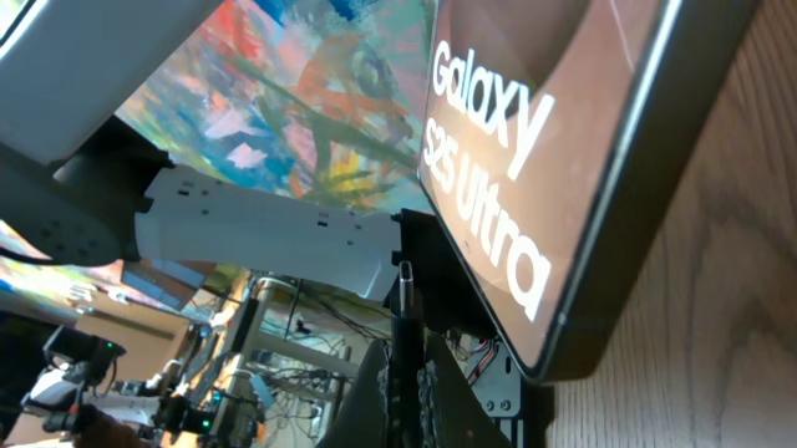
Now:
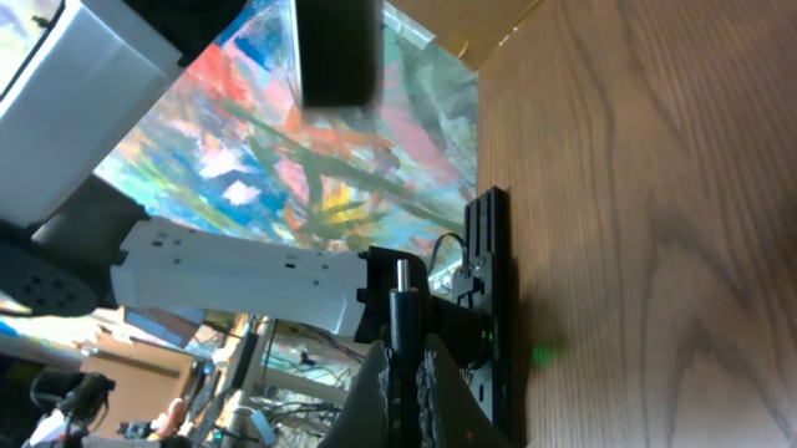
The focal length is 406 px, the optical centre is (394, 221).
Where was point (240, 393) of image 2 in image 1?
[240, 357]
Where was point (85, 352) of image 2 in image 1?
[80, 311]
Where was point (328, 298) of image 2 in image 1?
[361, 259]
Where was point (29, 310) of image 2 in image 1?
[47, 257]
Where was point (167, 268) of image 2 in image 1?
[195, 218]
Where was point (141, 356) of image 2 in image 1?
[135, 317]
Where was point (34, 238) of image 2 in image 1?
[54, 177]
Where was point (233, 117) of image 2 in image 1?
[243, 75]
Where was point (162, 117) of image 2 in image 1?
[168, 72]
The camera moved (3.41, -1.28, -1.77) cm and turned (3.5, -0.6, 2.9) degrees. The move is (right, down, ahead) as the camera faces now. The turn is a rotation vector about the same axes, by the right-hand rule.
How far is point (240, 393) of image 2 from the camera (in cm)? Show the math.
Same point in image 1: (240, 357)
Lens distortion: small
With the camera's turn undone = (240, 357) rotated by (-3.5, 0.6, -2.9) degrees = (249, 392)
Shift in x = 249 - 240 = 9 px, too small to triangulate
Depth by eye ≈ 139.1 cm
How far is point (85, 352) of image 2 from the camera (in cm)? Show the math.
Same point in image 1: (80, 311)
Lens distortion: small
With the camera's turn undone = (80, 311) rotated by (-3.5, 0.6, -2.9) degrees = (87, 352)
Shift in x = 87 - 85 = 2 px, too small to triangulate
Depth by eye ≈ 379.2 cm
